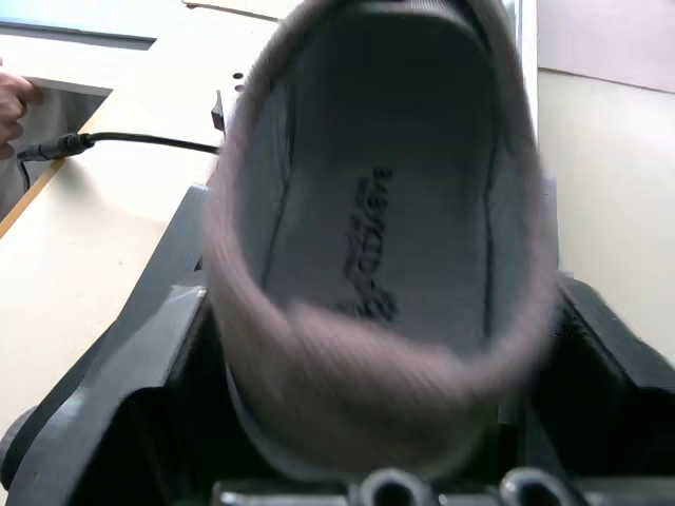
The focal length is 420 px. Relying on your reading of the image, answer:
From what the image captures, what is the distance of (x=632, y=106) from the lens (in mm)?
249

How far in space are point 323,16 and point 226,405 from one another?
0.07m

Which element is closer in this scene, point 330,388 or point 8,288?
point 330,388

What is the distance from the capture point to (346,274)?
3.31 inches

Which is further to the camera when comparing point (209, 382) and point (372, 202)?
point (372, 202)

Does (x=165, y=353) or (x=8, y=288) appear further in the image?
(x=8, y=288)

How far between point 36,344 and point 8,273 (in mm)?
39

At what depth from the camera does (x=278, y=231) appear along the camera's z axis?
0.288 ft

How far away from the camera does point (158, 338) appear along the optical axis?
0.208ft

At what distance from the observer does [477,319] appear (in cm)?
7.4

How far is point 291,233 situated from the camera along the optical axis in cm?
8.8

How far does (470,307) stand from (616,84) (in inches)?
10.51

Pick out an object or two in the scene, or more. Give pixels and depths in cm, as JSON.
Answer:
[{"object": "shoe", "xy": [380, 265], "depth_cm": 8.6}]

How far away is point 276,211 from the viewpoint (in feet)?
0.29

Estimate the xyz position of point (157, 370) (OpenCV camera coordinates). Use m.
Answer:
(-0.025, 0.017, 0.059)

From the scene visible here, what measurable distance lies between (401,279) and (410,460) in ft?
0.11

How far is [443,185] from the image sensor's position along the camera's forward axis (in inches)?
3.60

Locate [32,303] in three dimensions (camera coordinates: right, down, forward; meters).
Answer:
(-0.121, 0.019, 0.163)
